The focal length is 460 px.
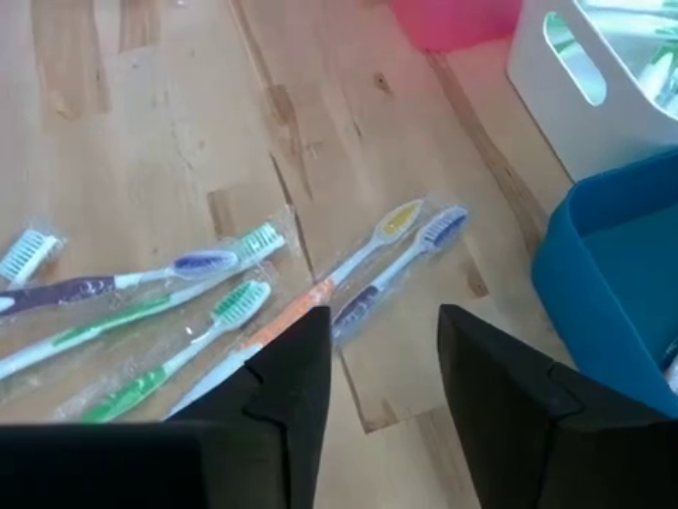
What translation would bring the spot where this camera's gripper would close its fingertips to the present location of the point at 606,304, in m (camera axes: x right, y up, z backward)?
(0.093, -0.002, -0.070)

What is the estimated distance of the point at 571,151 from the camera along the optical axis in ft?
0.852

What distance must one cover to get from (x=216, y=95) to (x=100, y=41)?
0.098 meters

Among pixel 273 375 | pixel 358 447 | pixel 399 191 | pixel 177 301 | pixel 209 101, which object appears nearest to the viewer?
pixel 273 375

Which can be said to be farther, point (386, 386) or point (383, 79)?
point (383, 79)

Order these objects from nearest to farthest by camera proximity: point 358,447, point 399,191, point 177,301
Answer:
1. point 358,447
2. point 177,301
3. point 399,191

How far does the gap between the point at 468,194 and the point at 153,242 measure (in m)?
0.182

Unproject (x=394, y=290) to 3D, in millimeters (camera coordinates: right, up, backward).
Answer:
(30, -19, -247)

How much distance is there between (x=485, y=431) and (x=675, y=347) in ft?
0.688

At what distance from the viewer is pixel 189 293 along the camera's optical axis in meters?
0.245

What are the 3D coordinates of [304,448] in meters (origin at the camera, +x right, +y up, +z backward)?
(-0.006, -0.031, -0.074)

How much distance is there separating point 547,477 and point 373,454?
170mm

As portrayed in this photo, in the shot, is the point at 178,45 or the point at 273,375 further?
the point at 178,45

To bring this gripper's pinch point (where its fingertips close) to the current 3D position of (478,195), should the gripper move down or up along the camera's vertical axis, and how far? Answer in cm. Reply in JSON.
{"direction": "up", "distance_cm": 5.3}

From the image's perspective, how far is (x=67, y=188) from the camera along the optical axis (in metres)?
0.276

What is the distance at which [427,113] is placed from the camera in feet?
0.954

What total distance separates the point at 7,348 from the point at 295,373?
0.769 ft

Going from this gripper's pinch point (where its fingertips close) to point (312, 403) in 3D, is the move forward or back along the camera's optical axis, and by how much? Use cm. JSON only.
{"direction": "back", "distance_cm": 3.0}

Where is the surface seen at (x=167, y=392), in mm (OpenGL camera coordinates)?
(-85, -68, -229)

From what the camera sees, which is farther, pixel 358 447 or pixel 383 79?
pixel 383 79

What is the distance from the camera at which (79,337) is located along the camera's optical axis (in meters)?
0.236

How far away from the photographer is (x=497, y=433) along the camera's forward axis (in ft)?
0.243

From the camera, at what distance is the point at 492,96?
295mm

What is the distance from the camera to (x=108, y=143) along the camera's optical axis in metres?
0.288

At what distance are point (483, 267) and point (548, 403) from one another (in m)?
0.196

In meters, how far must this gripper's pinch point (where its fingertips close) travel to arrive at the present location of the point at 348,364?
0.129

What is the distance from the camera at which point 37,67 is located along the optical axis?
1.027 feet
